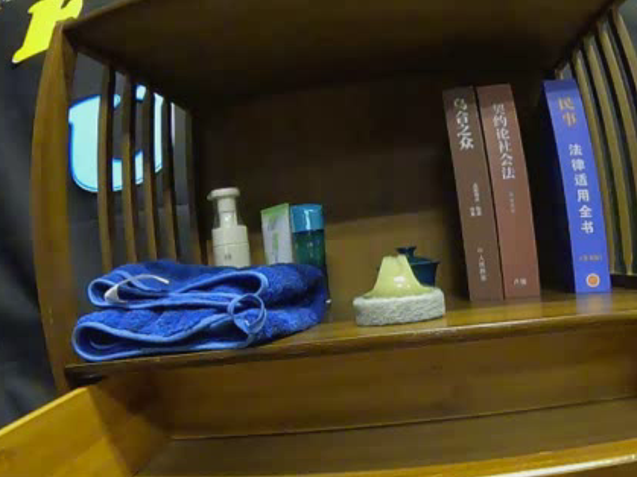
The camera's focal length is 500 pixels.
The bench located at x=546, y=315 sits 31.4 centimeters from the camera.
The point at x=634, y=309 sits 30.3 centimeters from the camera.
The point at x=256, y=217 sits 71.9 centimeters from the camera.
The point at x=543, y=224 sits 55.4 centimeters from the camera.
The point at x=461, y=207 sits 50.4 centimeters from the camera.
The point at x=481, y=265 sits 49.5 centimeters from the camera.
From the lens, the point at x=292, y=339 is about 35.5 centimeters away.
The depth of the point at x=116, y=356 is 35.8 centimeters.
